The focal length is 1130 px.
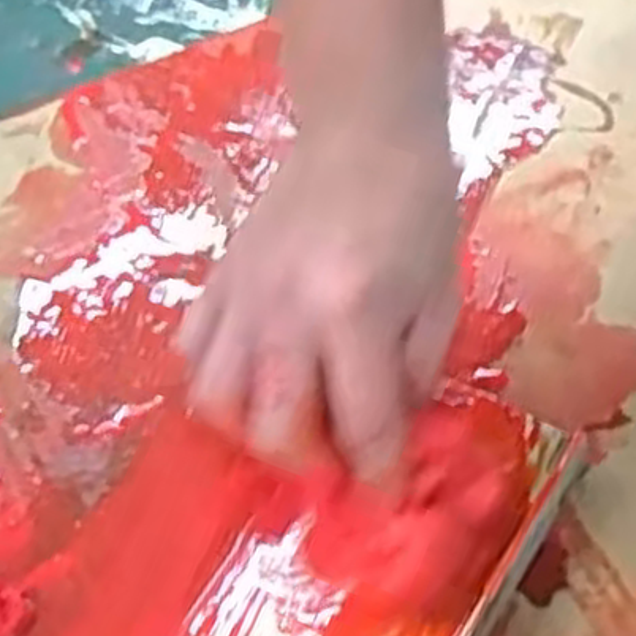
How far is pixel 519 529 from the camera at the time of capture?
1.348ft

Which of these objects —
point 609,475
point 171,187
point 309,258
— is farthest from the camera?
point 171,187

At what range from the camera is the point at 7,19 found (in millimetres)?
608

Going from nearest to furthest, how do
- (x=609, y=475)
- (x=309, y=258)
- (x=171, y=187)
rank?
1. (x=309, y=258)
2. (x=609, y=475)
3. (x=171, y=187)

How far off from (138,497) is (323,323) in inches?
4.25

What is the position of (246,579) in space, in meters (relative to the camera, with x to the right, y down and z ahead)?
(-0.026, 0.095, 0.409)

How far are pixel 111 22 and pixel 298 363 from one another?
295mm

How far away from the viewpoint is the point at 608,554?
0.427 meters

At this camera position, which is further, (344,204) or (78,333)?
(78,333)

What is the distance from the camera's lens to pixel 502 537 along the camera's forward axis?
1.335 ft

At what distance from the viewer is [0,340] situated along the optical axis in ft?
1.551

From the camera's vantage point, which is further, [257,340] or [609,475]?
[609,475]

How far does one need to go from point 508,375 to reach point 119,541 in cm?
17.0

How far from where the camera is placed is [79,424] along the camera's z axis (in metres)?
0.448

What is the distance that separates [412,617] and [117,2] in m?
0.378

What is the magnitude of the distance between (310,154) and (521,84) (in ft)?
0.645

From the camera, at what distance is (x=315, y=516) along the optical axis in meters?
0.418

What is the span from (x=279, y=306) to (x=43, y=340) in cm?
13.1

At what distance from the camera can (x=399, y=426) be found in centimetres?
39.3

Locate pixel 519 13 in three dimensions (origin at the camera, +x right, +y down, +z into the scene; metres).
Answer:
(0.102, -0.155, 0.593)

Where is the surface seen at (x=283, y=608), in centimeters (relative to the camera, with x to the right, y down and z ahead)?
(-1.2, 10.3, 40.1)

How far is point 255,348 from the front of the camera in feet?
1.305
